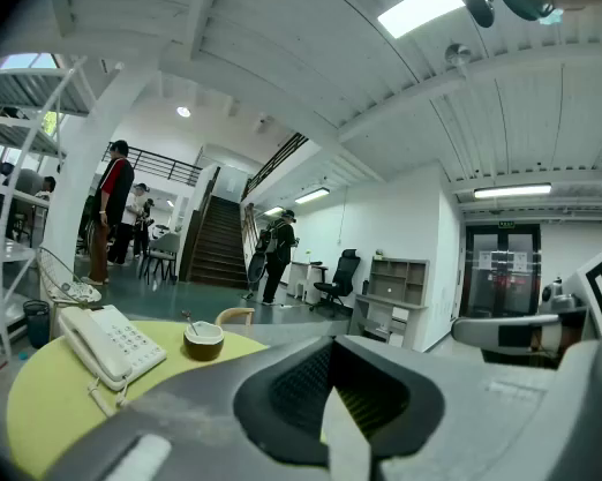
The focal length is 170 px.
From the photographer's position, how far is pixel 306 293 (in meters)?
3.15

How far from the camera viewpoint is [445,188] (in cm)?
207.4

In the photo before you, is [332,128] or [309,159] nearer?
[332,128]

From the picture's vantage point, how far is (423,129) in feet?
5.12

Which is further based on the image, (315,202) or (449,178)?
(315,202)

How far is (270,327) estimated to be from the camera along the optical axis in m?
1.76

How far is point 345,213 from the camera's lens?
3283 mm

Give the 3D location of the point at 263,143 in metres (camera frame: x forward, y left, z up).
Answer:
(6.782, 1.634, 4.022)

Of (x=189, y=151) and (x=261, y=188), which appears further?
(x=189, y=151)

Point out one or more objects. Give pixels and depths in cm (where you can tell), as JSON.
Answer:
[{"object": "thin spoon", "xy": [188, 317]}, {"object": "cup", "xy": [203, 342], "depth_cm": 31.9}]

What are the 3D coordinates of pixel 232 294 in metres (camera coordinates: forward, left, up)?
(2.689, 1.118, -0.860)

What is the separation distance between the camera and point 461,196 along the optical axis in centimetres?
249.5

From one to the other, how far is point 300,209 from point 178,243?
3.06m

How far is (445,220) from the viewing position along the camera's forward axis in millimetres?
2004

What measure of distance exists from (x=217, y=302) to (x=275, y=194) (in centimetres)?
297.7

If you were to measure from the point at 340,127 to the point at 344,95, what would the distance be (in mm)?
489

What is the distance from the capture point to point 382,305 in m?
1.93

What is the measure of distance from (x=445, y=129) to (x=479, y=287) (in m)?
3.63
